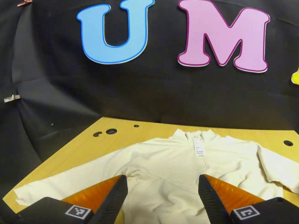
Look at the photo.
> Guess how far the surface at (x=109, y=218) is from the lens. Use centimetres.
Around 8.3 centimetres.
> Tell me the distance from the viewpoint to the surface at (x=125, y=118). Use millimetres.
Around 775 millimetres.
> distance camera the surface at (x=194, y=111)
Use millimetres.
Around 620 millimetres.
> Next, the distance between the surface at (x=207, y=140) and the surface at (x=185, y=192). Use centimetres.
Around 32.0 centimetres.
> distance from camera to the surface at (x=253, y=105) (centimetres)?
Around 50.9 centimetres.
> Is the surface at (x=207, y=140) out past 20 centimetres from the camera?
Yes.
